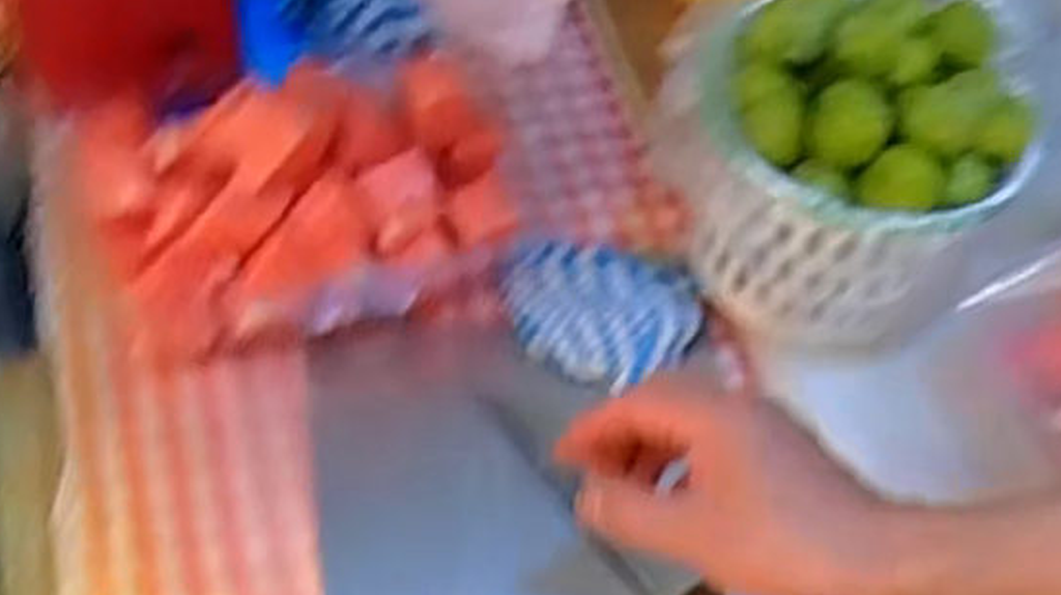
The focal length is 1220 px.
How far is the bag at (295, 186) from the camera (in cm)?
69.7
